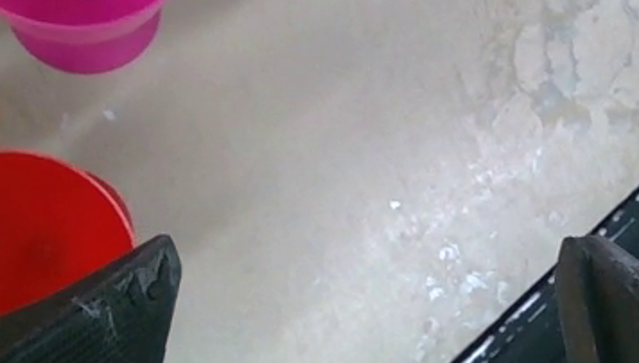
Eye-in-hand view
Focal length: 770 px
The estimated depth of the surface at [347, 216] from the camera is 0.45 m.
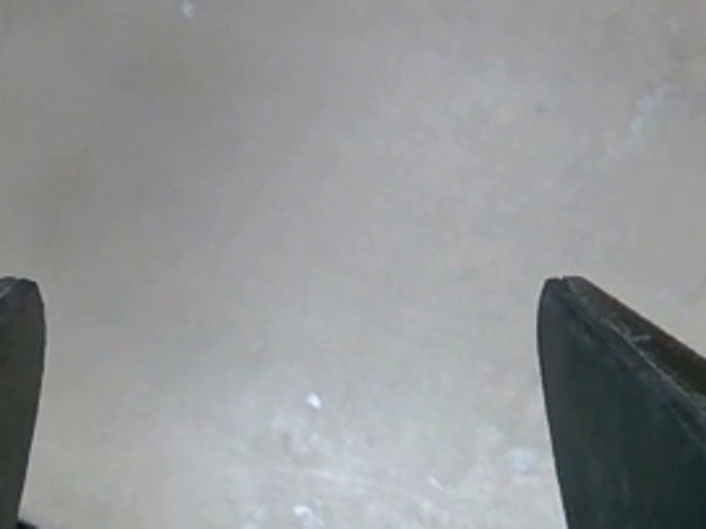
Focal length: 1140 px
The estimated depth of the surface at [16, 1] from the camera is 0.49 m.
